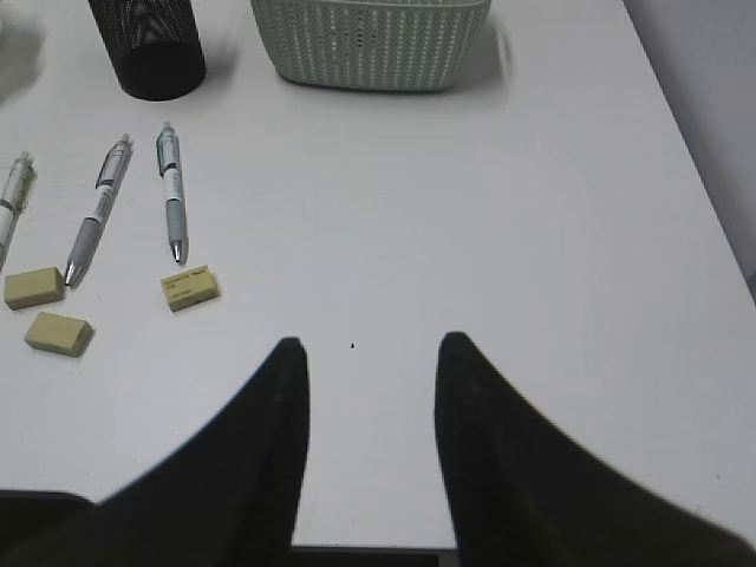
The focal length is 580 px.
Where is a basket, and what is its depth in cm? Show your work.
Position in the image: (371, 43)
Edge pixels: (264, 46), (470, 46)
Size in the image = 470 - 264 = 206 px
True size ≈ 17.3 cm
Distance = focal length * true size / size in the image = 580 * 17.3 / 206 = 48.7 cm
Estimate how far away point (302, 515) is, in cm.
31.0
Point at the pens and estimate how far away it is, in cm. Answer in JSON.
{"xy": [170, 190], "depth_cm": 43.4}
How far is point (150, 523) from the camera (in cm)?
6.1
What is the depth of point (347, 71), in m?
0.49
